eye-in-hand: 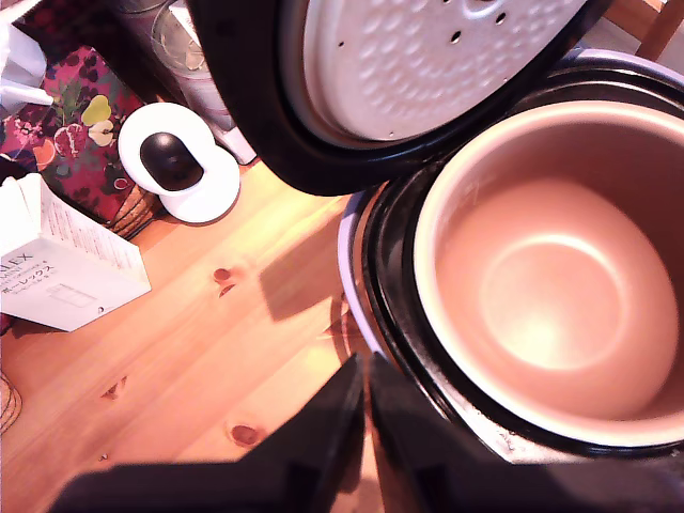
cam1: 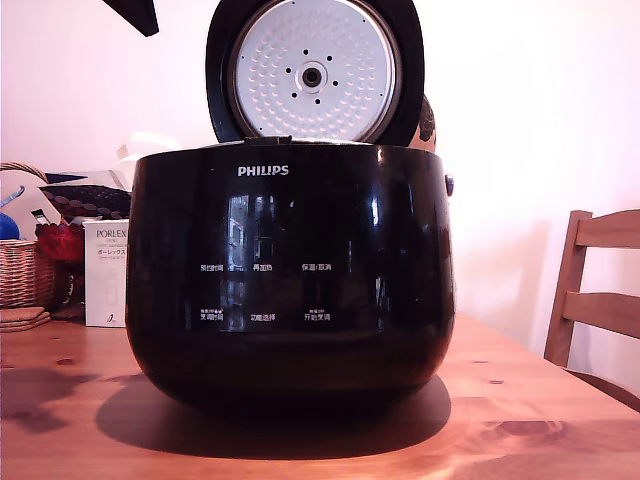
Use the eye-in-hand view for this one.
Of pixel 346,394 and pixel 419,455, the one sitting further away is pixel 346,394.
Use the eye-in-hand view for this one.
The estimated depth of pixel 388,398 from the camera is 10cm.
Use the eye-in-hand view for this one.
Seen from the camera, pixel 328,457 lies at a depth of 8cm.
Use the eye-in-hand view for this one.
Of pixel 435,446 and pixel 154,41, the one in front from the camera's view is pixel 435,446.
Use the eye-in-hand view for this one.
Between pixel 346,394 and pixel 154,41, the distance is 42cm.
